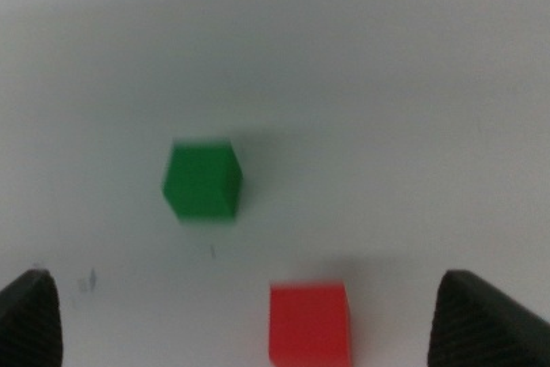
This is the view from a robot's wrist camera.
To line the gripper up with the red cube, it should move 5.6 centimetres right and 17.3 centimetres down.
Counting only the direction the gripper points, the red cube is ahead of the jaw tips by 23.2 centimetres.
